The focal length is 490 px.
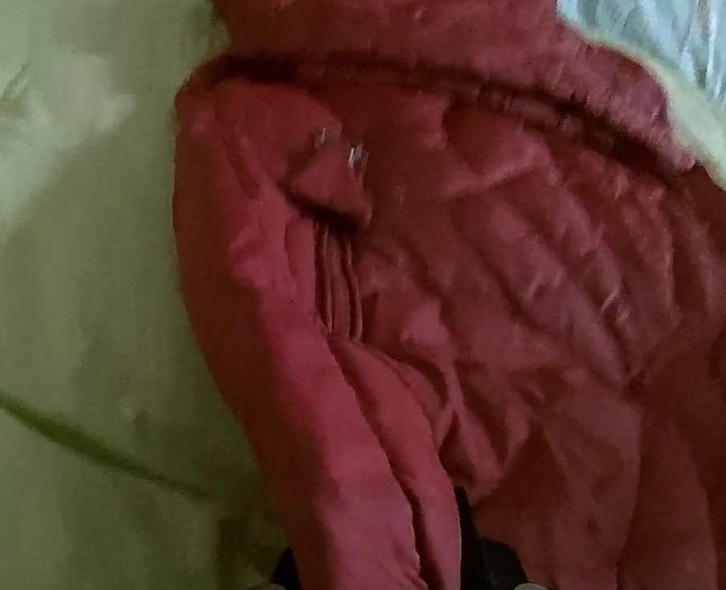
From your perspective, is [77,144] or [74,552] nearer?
[74,552]

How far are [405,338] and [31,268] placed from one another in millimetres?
213

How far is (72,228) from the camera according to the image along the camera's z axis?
0.255 metres

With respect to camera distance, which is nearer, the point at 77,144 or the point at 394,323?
the point at 394,323

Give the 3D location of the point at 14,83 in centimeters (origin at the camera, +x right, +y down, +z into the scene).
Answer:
(-30.8, -19.8, 33.4)

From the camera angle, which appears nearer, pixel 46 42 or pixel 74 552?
pixel 74 552

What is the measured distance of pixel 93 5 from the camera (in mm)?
420

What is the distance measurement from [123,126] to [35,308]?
15.3cm

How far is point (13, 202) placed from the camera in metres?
0.264

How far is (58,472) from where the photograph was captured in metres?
0.178

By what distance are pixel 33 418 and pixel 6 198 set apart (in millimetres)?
163

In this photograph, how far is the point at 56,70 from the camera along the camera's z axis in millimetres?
352

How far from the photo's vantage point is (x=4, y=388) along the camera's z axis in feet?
0.648

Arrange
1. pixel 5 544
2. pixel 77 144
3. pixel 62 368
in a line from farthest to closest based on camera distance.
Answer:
pixel 77 144 → pixel 62 368 → pixel 5 544

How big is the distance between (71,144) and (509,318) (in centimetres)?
30.7

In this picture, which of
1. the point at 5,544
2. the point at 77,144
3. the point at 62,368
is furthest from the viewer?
the point at 77,144

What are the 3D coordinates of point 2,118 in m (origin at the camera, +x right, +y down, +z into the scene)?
(-0.291, -0.154, 0.310)

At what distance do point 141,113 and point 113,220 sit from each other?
11.1 cm

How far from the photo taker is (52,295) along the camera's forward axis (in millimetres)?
229

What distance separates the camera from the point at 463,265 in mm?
216

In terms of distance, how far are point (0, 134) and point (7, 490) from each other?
0.278 metres

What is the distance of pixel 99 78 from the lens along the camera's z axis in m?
0.351

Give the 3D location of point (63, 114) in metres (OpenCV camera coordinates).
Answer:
(-0.231, -0.147, 0.320)
